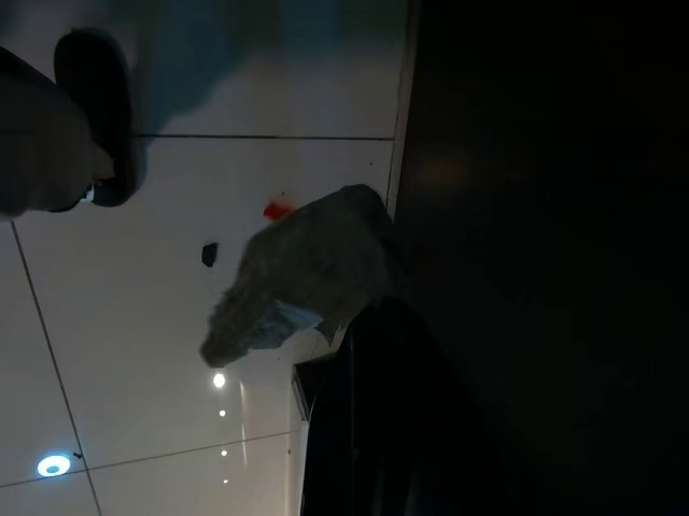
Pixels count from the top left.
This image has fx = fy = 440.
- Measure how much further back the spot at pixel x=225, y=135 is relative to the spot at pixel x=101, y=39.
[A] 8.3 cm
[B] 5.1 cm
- A
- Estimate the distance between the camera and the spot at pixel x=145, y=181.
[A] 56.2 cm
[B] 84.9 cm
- A
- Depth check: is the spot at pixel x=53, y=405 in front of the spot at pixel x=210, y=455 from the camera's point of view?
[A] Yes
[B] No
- A
